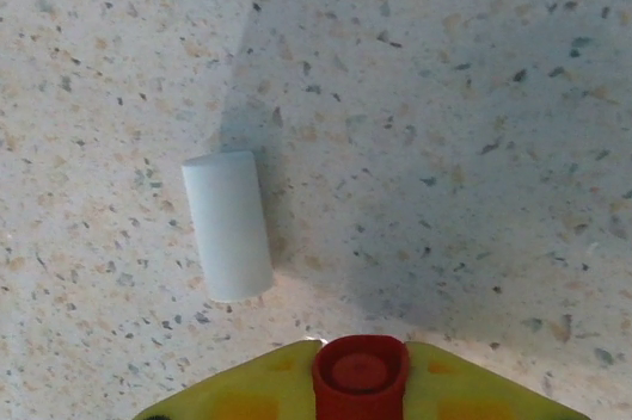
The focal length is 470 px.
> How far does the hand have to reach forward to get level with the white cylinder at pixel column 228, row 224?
1.7 centimetres or so.
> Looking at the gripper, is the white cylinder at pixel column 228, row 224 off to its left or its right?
The white cylinder at pixel column 228, row 224? left.
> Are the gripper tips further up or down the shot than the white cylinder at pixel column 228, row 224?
The gripper tips are further down in the shot.
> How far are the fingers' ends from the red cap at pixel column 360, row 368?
1.3 centimetres in a straight line.
